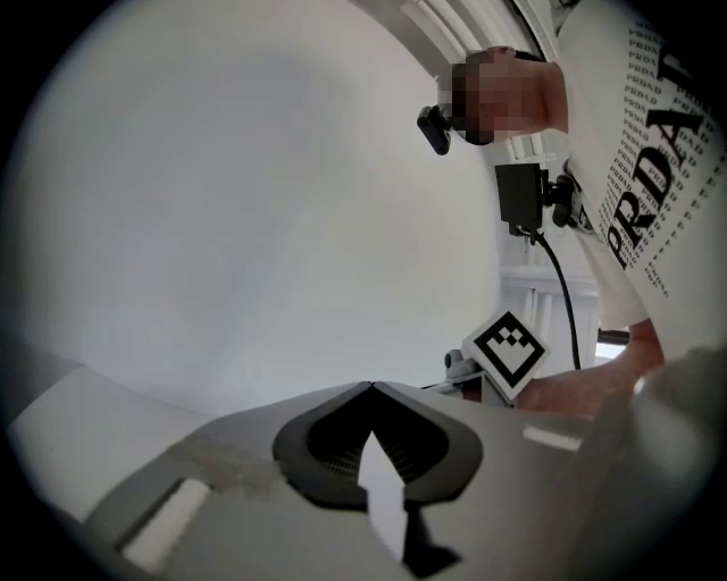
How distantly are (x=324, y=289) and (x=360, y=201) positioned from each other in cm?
28.9

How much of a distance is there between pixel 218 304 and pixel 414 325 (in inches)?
25.83

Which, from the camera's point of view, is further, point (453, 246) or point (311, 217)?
point (453, 246)

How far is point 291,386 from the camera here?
1.330 feet

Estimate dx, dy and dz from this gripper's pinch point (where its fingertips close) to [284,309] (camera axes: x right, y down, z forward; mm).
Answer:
(-199, -13, 273)

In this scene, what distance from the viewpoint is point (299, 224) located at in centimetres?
38.4

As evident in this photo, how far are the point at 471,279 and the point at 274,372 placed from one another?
4.057 ft

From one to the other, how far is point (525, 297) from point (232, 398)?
106.14 inches

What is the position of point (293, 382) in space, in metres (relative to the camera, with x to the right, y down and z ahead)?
(-0.191, 0.243, 0.408)

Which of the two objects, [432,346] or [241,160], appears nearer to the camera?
[241,160]

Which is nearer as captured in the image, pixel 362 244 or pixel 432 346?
pixel 362 244

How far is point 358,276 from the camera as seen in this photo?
0.502 meters

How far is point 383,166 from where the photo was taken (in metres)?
0.523

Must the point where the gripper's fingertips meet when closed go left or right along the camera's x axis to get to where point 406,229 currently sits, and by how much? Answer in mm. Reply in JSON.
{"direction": "right", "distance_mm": 146}

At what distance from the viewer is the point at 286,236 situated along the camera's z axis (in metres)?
0.370

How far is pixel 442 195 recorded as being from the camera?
30.46 inches

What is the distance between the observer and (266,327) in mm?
361

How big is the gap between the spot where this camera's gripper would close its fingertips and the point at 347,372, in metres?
0.448

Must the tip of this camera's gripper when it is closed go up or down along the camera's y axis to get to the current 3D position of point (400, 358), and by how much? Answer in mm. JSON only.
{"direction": "down", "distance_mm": 212}

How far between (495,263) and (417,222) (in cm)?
146.3

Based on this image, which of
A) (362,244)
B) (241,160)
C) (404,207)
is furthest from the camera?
(404,207)

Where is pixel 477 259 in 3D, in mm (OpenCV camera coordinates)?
(842, -248, 1140)

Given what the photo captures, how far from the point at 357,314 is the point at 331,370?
0.183 meters

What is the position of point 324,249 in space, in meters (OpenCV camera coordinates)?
(-0.106, -0.112, 0.431)

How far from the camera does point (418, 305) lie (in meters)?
0.701

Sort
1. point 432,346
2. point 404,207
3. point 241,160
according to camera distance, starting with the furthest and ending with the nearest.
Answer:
point 432,346, point 404,207, point 241,160

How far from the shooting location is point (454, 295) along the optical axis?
0.919 meters
